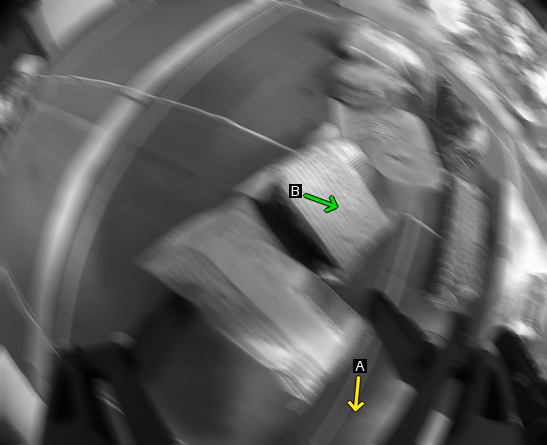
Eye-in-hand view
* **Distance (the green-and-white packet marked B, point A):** 13.5 cm
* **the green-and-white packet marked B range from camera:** 10.0 cm
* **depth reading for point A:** 10.2 cm
